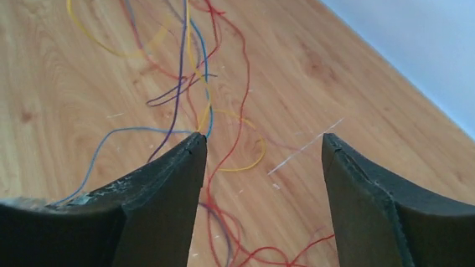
the thin white scrap seen at <339, 120> side-to-side offset (centimeters; count right as positive): +12
tool tip to the thin white scrap seen at <339, 120> along axis (centimeters): 23
